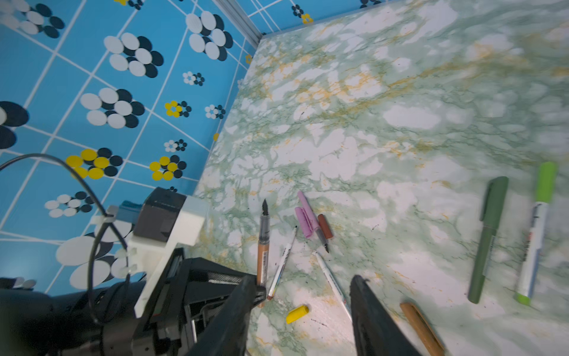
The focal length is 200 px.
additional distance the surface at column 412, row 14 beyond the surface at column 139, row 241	22.8cm
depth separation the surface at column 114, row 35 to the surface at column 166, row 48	8.3cm
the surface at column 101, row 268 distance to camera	57.3cm
